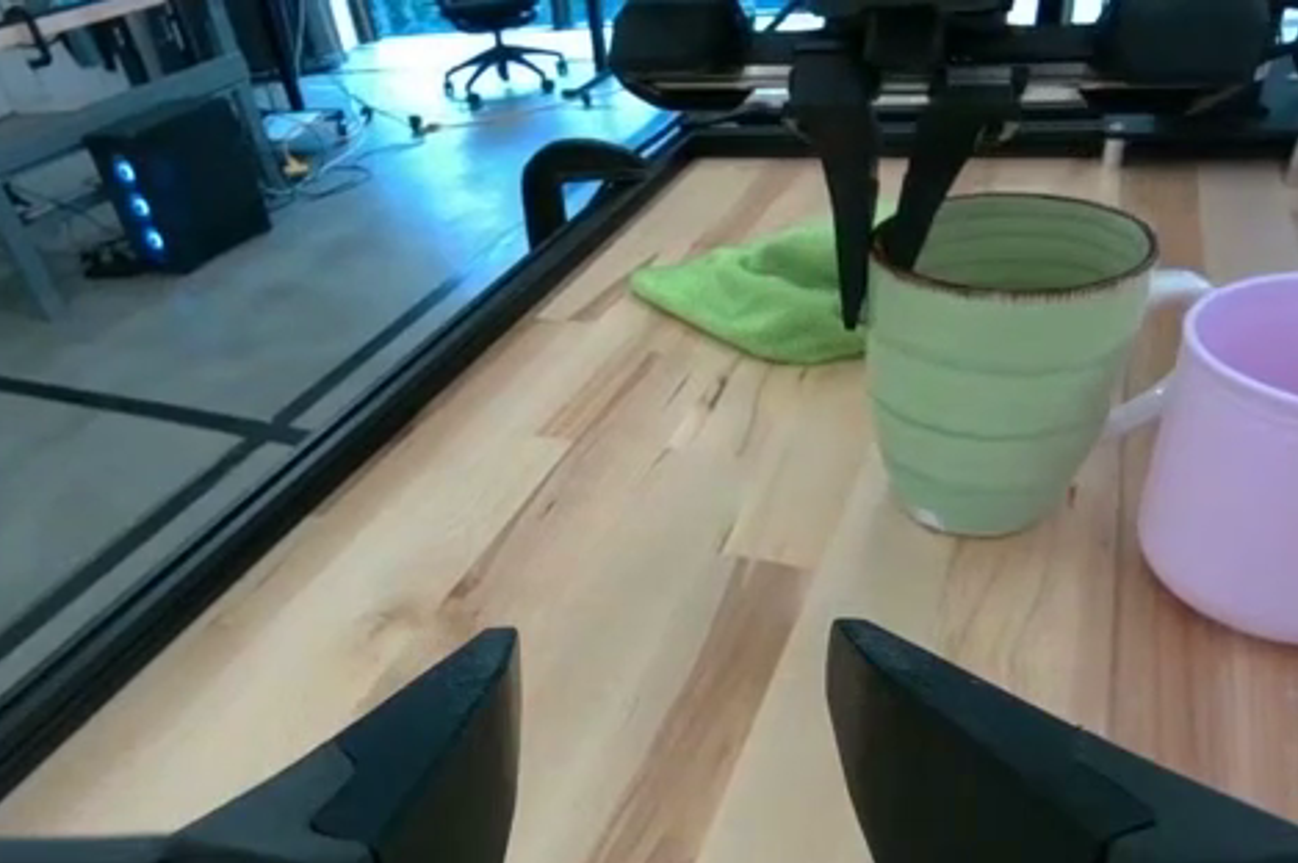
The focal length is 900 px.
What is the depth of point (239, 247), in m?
3.354
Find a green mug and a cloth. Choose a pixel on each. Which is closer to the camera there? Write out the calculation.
Green mug: pixel (1006, 322), depth ≈ 27.0 cm
Cloth: pixel (754, 291), depth ≈ 47.5 cm
Comparison: 27.0 < 47.5
Closer to the camera: green mug
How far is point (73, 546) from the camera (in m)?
1.939
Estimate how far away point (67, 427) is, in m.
2.389
